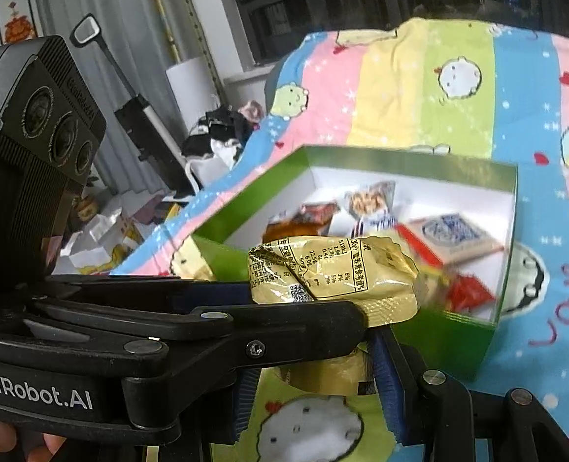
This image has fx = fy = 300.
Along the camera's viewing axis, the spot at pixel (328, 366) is 0.093 metres out.
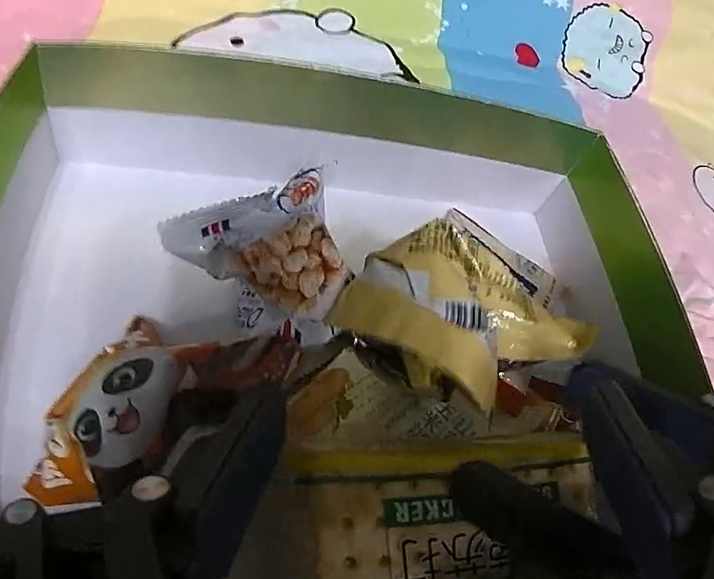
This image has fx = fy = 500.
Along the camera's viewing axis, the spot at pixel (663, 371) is 0.174 metres out.
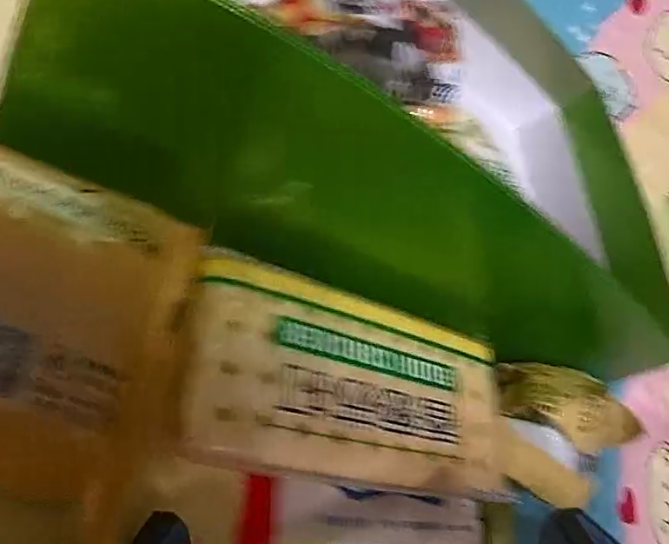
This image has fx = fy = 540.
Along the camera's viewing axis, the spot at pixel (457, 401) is 0.154 metres out.
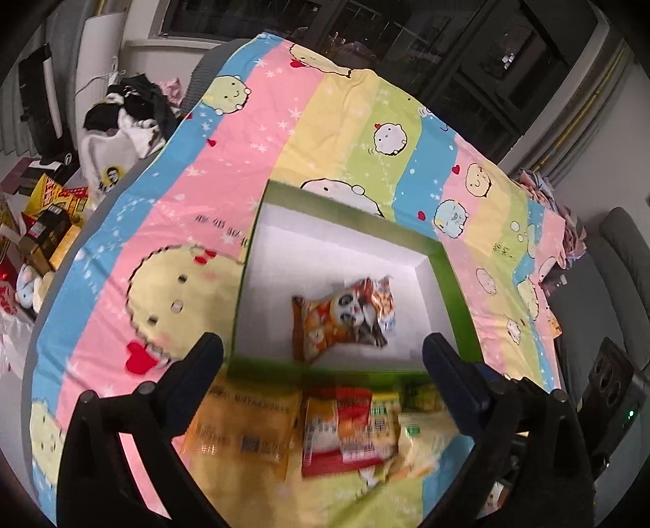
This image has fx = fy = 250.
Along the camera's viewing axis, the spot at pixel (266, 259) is 0.285 metres out.
